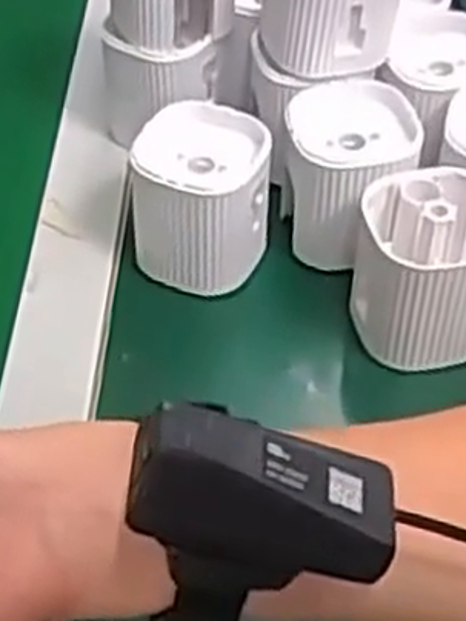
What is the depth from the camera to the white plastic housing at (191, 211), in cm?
50.3
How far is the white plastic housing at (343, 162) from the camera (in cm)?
50.5
